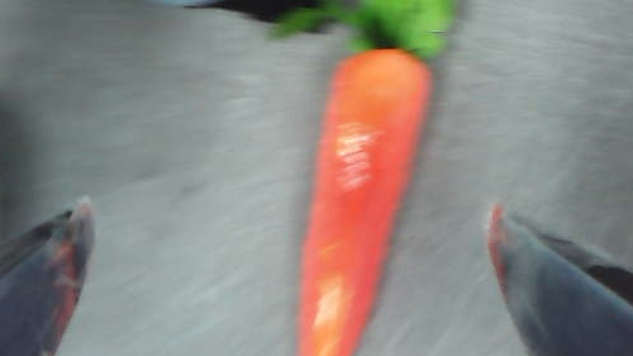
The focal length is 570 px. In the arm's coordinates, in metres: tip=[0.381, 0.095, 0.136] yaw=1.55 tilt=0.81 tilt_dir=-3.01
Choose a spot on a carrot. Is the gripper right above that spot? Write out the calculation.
Carrot: at (381, 85)
Going straight down, the gripper lands at: (331, 281)
Error right in the picture: about 0.023 m
Error up in the picture: about 0.076 m
Picture right, in the arm's axes = (cos(yaw), sin(yaw)) = (cos(1.55), sin(1.55)) = (0.021, 1.000)
Picture up, in the arm's axes = (-sin(yaw), cos(yaw)) = (-1.000, 0.021)
Move = error right * picture right + error up * picture up = 0.023 * (0.021, 1.000) + 0.076 * (-1.000, 0.021) = (-0.076, 0.025) m
New position = tip + move = (0.381, 0.095) + (-0.076, 0.025) = (0.305, 0.120) m
Length of the move = sqrt((-0.076)^2 + 0.025^2) = 0.080 m
Lined up (within 0.02 m)? 0.080 >= 0.02, so no
